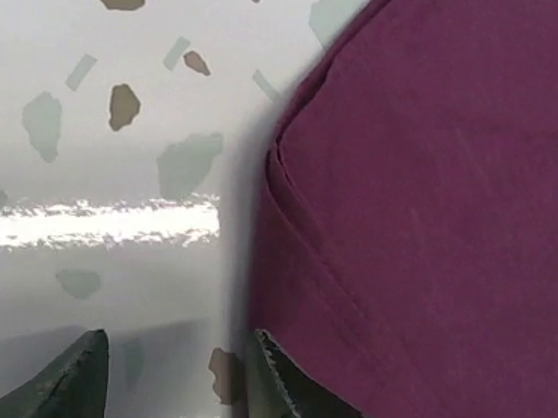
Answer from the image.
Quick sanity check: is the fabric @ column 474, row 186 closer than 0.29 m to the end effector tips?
Yes
